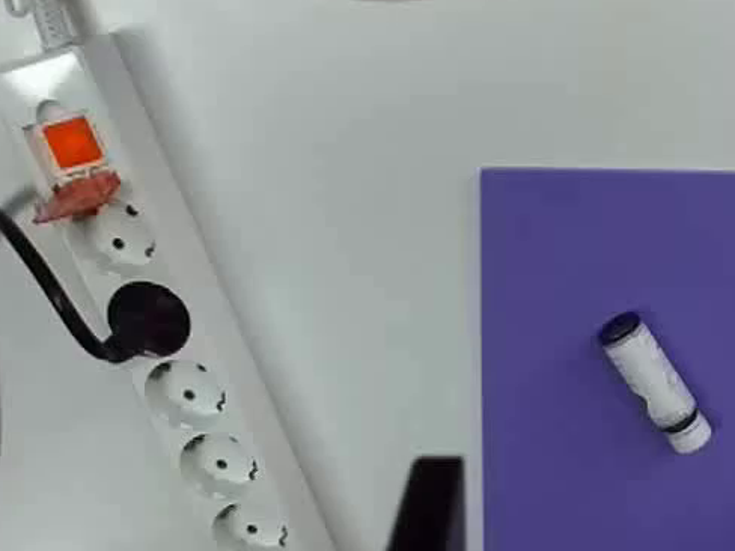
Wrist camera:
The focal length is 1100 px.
Please tell me the depth of the surface at <707, 238> as seen from the camera. (in cm) Roughly is fine.
Answer: 53 cm
please estimate depth for the surface at <544, 143>
(in cm) Roughly is fine.
Answer: 53 cm
How far does the surface at <359, 47> lie from the point of view of this shot in cm? Roughly is fine.
Answer: 53 cm
Need depth of the surface at <311, 241> from the camera. (in cm) Roughly is fine.
Answer: 57 cm
Range to the surface at <574, 277> in cm? Roughly is fine.
Answer: 55 cm
Tell me how far into the scene the surface at <372, 363> sits, measured from the camera. (in cm) Roughly is fine.
Answer: 59 cm
If I'm looking through this camera, how far away is the surface at <490, 134> in cm? Roughly is fine.
Answer: 53 cm
From the surface at <372, 363>, how far is the surface at <311, 241> in cm? Roughly is fine.
Answer: 7 cm
